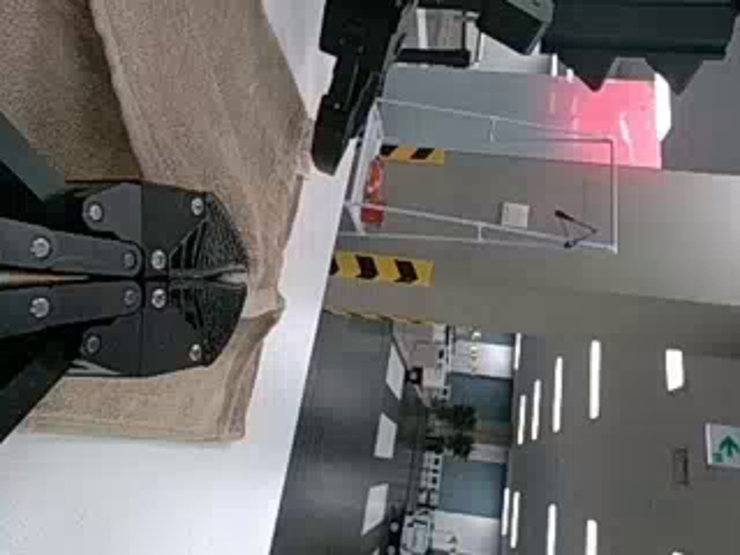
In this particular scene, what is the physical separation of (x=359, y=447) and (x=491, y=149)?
388.4 centimetres

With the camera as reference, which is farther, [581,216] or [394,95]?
[394,95]

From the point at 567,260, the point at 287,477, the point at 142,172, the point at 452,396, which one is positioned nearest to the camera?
the point at 142,172

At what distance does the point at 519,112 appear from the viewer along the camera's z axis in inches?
101.41

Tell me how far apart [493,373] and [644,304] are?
36.322 ft

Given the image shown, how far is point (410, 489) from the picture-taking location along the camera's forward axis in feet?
38.67

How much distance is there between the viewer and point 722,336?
7.708ft

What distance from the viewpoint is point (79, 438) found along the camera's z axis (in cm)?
26.8

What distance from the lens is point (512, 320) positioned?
8.805ft

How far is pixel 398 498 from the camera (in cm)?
971.7

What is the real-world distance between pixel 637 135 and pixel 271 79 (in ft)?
8.23

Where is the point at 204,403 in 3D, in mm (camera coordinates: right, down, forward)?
(-118, 91, 372)

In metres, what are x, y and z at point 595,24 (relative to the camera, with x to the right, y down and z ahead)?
(0.864, -0.973, 1.840)

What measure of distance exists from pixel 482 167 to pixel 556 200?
1.294 ft

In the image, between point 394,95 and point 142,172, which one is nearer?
point 142,172

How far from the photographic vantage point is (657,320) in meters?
2.31

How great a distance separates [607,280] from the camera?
2.13 m

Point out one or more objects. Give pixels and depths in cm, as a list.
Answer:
- brown towel (195, 105): 30.8 cm
